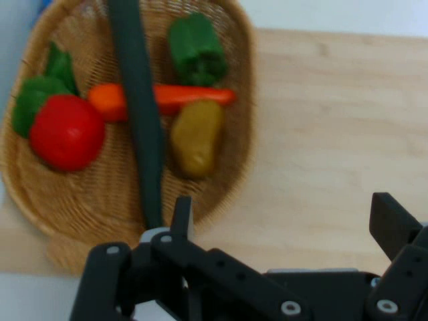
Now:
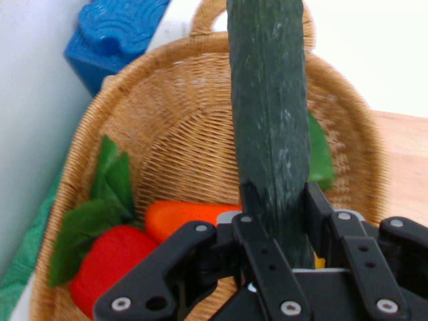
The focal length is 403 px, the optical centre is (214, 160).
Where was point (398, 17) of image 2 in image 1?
out of view
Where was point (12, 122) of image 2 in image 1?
out of view
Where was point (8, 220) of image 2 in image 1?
out of view
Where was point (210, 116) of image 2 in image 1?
hidden
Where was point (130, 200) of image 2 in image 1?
[76, 91]
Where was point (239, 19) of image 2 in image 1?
out of view
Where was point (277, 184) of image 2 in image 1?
out of view
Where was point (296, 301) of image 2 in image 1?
on the gripper
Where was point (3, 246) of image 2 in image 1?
out of view
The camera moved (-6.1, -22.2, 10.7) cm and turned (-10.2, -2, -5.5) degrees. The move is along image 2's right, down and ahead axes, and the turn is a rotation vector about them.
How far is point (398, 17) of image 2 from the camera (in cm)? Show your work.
In image 1: out of view, so can't triangulate
Depth by eye ≈ 45.3 cm
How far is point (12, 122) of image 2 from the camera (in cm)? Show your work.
In image 1: out of view, so can't triangulate
Depth by eye ≈ 51.6 cm
